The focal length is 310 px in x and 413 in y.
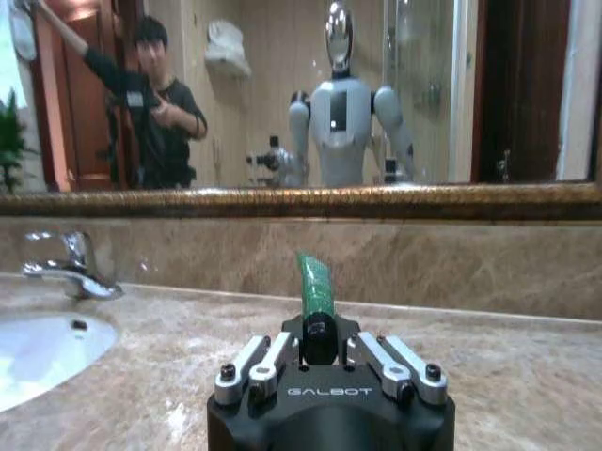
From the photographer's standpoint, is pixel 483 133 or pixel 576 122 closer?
pixel 576 122

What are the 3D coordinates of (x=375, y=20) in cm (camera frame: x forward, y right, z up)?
(281.5, 66.0, 146.9)

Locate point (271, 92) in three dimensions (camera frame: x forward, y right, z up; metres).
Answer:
(2.997, -0.323, 1.026)

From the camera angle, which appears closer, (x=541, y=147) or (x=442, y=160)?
(x=541, y=147)

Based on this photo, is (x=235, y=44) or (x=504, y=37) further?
(x=235, y=44)

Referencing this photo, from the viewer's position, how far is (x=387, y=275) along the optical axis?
1.958 feet

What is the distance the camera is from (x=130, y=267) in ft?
2.506

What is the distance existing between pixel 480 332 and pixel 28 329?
84.9 centimetres

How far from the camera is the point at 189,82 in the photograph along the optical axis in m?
2.331

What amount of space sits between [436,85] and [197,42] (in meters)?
2.082

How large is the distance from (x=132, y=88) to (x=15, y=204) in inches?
38.54

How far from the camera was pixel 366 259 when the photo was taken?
23.82 inches

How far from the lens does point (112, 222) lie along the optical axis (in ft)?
2.525

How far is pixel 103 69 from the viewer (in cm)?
174.6

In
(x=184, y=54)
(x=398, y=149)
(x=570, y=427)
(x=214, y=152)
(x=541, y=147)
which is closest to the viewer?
(x=570, y=427)

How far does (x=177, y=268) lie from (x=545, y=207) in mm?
745

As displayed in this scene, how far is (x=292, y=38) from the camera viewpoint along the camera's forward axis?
9.630 ft

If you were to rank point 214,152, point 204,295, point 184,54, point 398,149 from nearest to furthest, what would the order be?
point 204,295 → point 398,149 → point 184,54 → point 214,152

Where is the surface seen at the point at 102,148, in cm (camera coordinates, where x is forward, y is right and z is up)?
(225.8, -150.4, 46.4)

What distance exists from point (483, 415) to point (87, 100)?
2805 millimetres

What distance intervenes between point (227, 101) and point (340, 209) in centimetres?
254.1

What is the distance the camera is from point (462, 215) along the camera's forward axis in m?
0.550

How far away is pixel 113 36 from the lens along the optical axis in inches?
86.53
